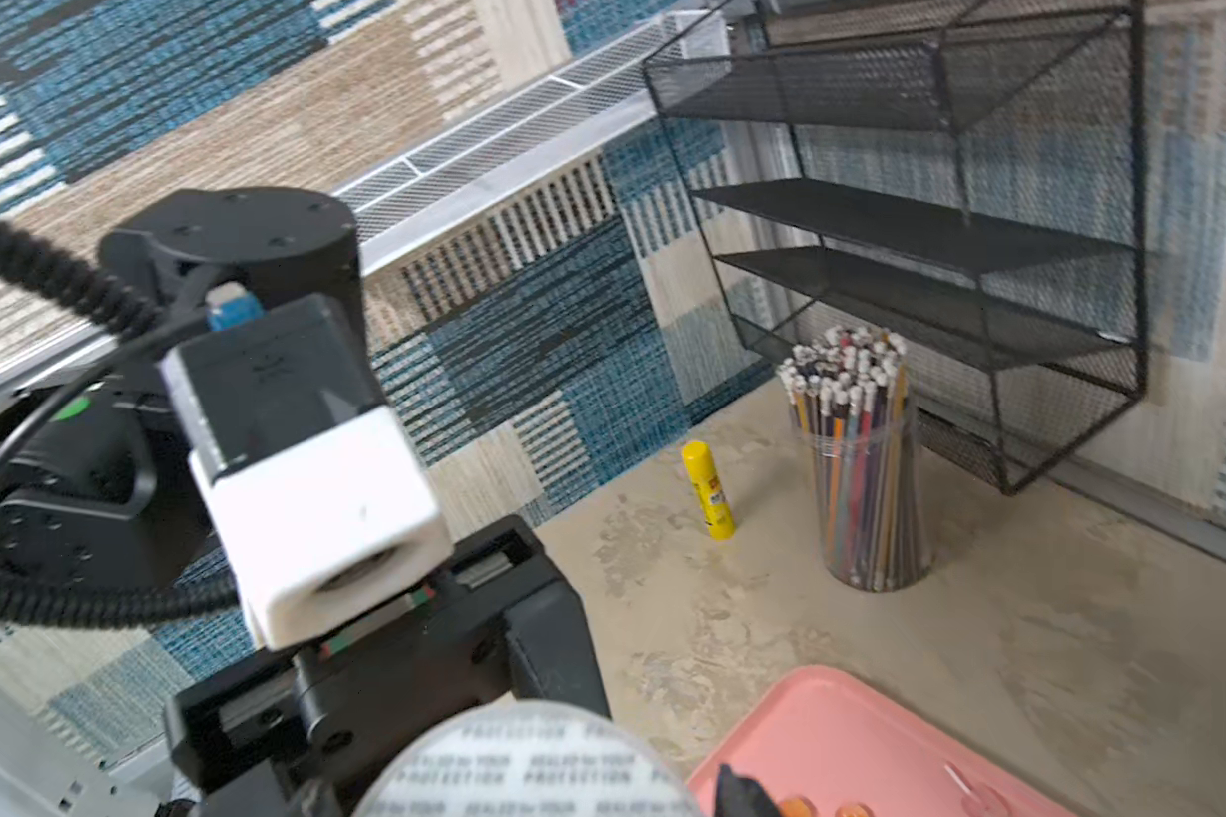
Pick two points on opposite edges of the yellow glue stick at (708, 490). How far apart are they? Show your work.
Actual size ≈ 10.2 cm
Opposite edges: (691, 441), (725, 538)
Size in the image = √((725 − 691)² + (538 − 441)²) = 103 px
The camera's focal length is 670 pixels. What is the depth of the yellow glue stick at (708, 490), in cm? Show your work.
Distance = focal length × actual size ÷ size in the image = 670 × 10.2 ÷ 103 = 66.3 cm
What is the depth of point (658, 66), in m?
0.566
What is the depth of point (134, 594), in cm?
21.9
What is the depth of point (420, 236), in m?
0.592
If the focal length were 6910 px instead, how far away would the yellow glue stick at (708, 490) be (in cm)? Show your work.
Distance = focal length × actual size ÷ size in the image = 6910 × 10.2 ÷ 103 = 684.3 cm
